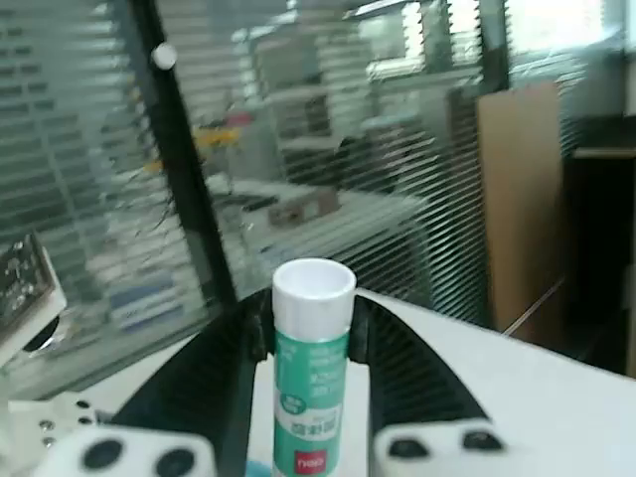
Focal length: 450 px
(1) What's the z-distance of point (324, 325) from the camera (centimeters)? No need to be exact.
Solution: 12
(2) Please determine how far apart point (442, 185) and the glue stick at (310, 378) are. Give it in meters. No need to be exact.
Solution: 1.00
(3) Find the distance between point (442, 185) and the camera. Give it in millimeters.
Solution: 1070
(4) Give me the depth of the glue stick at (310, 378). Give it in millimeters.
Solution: 127
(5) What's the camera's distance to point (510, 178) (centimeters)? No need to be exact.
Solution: 116
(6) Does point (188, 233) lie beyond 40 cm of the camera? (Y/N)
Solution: Y
